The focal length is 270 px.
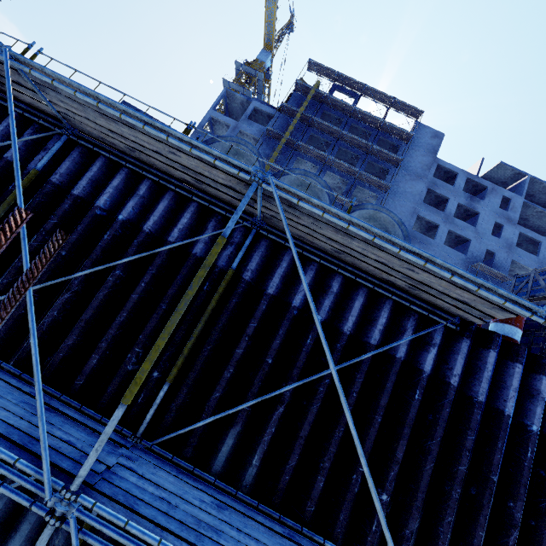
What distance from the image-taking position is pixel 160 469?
368cm

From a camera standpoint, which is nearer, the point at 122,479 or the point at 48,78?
the point at 122,479

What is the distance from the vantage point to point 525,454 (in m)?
4.47

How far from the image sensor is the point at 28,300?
289 cm

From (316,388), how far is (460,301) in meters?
2.63

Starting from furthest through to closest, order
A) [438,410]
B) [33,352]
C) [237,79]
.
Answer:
[237,79], [438,410], [33,352]

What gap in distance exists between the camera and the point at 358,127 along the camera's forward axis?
3525 centimetres

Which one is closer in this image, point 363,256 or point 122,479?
point 122,479

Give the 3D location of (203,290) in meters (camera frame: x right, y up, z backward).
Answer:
(-1.20, -0.30, -4.73)

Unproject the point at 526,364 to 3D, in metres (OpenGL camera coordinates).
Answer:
(4.61, -1.67, -4.96)

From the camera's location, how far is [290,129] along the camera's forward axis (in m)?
31.3

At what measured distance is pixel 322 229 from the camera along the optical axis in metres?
4.17

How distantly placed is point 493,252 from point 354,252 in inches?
1461

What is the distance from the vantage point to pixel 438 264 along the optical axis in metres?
3.51

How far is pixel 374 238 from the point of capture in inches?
134

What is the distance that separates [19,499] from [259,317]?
10.8ft

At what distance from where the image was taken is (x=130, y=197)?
5125 millimetres

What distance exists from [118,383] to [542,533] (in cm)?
696

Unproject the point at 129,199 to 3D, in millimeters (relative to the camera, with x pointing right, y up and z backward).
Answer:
(-2703, 1387, -5133)

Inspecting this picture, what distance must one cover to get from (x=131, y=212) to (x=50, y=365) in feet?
9.25

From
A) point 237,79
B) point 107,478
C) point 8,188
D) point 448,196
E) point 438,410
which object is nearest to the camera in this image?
point 107,478

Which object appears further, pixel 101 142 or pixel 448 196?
pixel 448 196

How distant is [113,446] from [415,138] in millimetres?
42495
